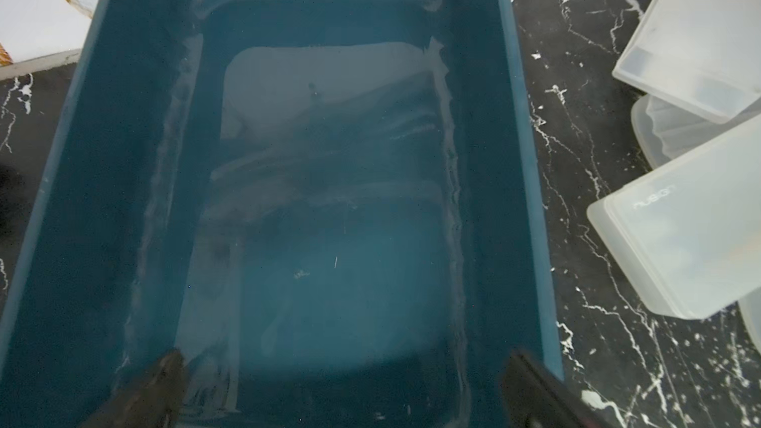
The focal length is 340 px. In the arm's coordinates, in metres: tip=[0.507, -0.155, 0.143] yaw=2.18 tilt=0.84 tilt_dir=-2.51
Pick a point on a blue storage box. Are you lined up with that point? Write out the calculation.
Blue storage box: at (288, 216)
Spot straight below the gripper: (352, 338)
Gap right in the image ≈ -0.043 m
Gap up in the image ≈ 0.074 m
Image right, in the arm's axes = (cos(yaw), sin(yaw)) = (cos(2.18), sin(2.18)) = (-0.572, 0.820)
Image up, in the arm's axes = (-sin(yaw), cos(yaw)) = (-0.820, -0.572)
Move = gap right × image right + gap up × image up = -0.043 × (-0.572, 0.820) + 0.074 × (-0.820, -0.572) = (-0.036, -0.078) m
Target = tip + move = (0.507, -0.155) + (-0.036, -0.078) = (0.471, -0.233) m
Distance to move = √((-0.036)² + (-0.078)²) = 0.086 m
Lined up (within 0.02 m)? 0.086 ≥ 0.02, so no
